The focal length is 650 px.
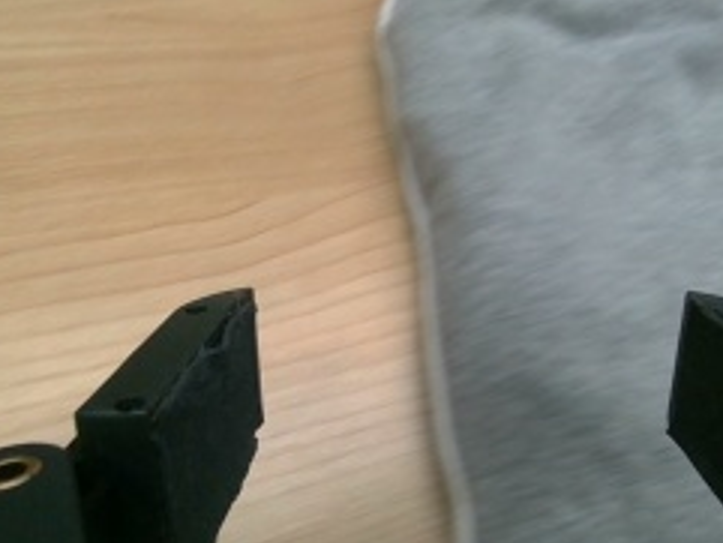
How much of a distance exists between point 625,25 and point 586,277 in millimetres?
124

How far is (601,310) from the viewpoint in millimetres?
156

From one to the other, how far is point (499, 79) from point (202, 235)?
11.0 centimetres

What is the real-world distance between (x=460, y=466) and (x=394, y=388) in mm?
23

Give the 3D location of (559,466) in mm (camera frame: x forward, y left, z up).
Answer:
(136, -43, -42)

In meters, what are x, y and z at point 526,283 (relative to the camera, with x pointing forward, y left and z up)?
(0.157, -0.040, -0.003)

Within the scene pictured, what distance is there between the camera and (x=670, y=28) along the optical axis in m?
0.237

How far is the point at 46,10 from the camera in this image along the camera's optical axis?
0.228 m

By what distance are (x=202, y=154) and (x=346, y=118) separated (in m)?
0.044

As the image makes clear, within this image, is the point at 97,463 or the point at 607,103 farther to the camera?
the point at 607,103

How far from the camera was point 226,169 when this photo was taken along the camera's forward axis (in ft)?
0.610

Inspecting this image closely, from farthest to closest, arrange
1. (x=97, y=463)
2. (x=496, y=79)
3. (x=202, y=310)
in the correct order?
(x=496, y=79)
(x=202, y=310)
(x=97, y=463)

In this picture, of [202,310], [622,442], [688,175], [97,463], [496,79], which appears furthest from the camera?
[496,79]

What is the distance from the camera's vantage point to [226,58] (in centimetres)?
21.6

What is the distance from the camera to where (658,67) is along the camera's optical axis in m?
0.222

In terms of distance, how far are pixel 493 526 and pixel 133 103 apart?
0.515 feet

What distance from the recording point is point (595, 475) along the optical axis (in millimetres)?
135

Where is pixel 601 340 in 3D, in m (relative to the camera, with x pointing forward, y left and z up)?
(0.152, -0.058, -0.017)

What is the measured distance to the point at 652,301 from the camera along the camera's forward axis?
0.529 ft

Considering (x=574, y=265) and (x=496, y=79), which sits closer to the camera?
(x=574, y=265)

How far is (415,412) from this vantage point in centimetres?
14.3

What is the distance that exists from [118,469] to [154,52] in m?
0.179

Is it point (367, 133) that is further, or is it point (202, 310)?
point (367, 133)
